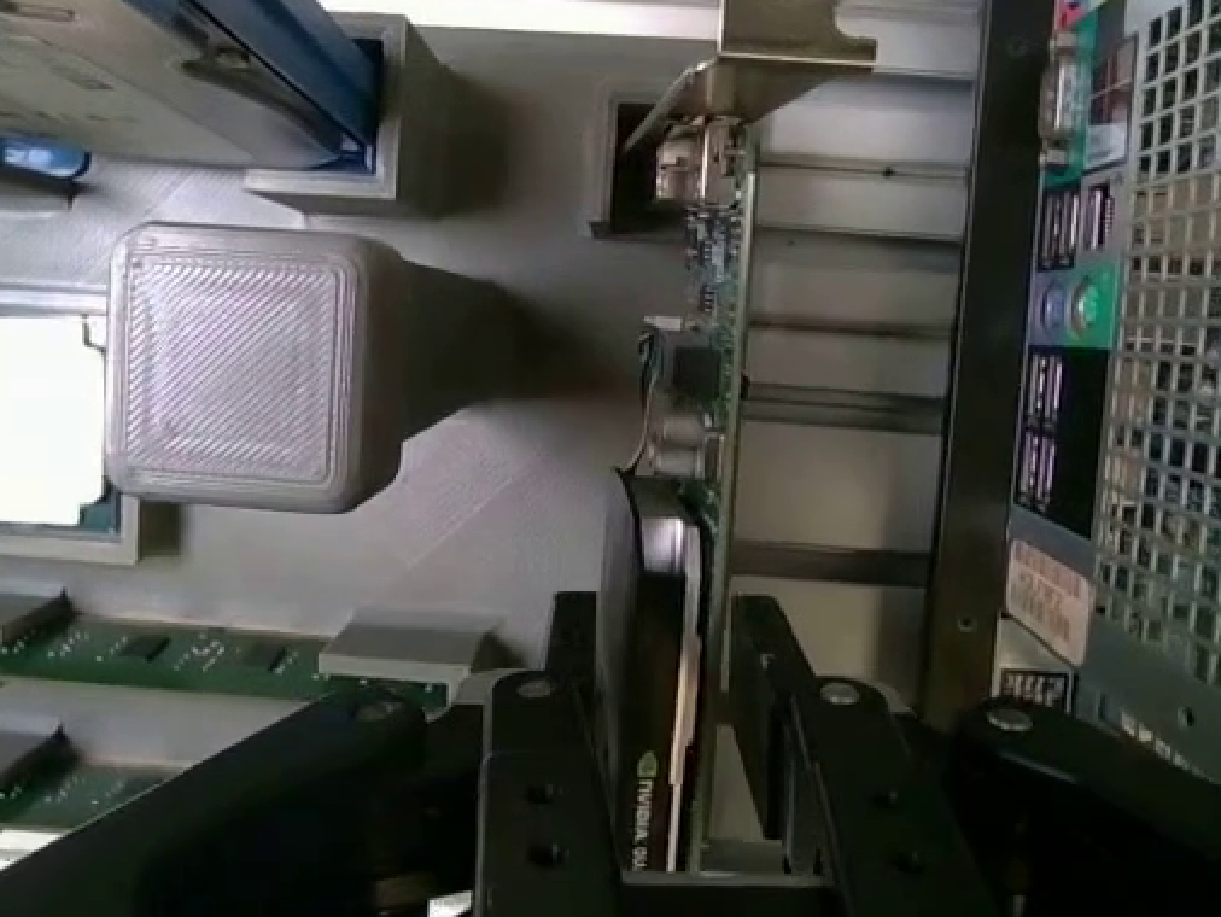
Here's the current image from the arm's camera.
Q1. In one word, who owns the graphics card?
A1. Unknown

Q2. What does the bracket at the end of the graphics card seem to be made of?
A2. Metal.

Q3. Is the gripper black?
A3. Yes, it's black.

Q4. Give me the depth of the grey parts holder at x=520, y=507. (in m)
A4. 0.238

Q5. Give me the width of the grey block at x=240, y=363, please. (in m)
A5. 0.030

